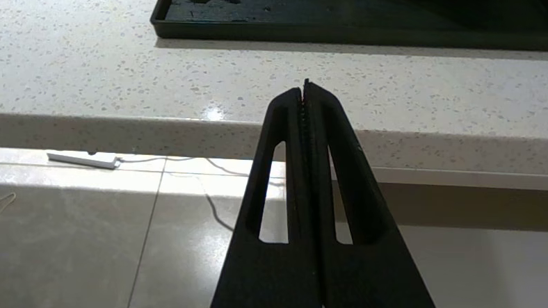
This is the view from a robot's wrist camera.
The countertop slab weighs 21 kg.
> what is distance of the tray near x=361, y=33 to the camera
I'd estimate 34.5 centimetres.
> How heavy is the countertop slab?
The countertop slab weighs 21 kg.
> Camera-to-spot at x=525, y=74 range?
Estimated at 33.0 centimetres.
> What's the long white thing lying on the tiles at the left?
It looks like a white power strip with a cable running from it.
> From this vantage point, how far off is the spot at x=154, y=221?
Its depth is about 115.0 centimetres.
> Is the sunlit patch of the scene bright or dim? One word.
Bright
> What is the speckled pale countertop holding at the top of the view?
A black tray is sitting on it.
